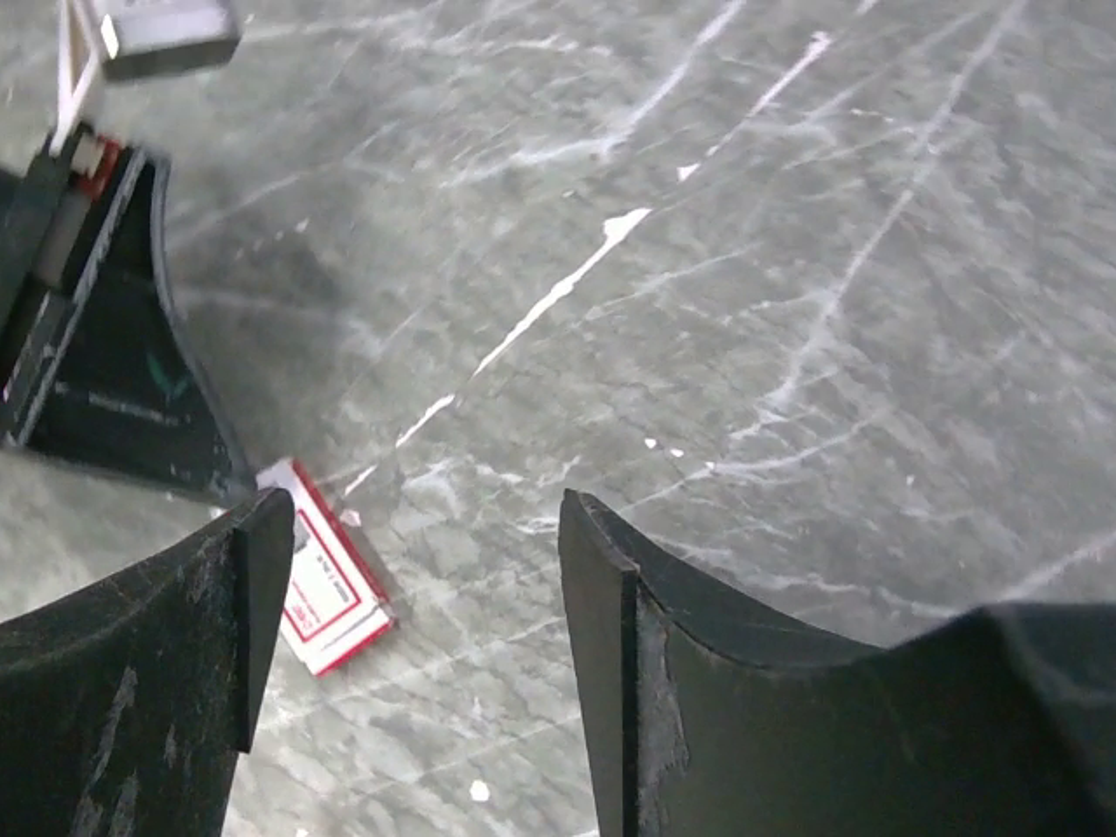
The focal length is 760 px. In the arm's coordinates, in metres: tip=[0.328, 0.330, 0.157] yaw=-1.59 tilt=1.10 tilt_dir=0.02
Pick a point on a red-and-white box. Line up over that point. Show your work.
Red-and-white box: pixel (339, 618)
Where the gripper would land: (473, 548)
Offset right in the image: about -0.050 m
Offset up in the image: about -0.026 m
Image right, in the arm's axes = (cos(yaw), sin(yaw)) = (cos(-1.59), sin(-1.59)) = (-0.019, -1.000)
Image up, in the arm's axes = (-sin(yaw), cos(yaw)) = (1.000, -0.019)
Move = offset right * image right + offset up * image up = -0.050 * (-0.019, -1.000) + (-0.026) * (1.000, -0.019) = (-0.025, 0.050) m
Goal = tip + move = (0.328, 0.330) + (-0.025, 0.050) = (0.303, 0.380) m
Distance to move = sqrt((-0.025)^2 + 0.050^2) = 0.056 m
Lined up to begin with (within 0.02 m)? 0.056 >= 0.02, so no
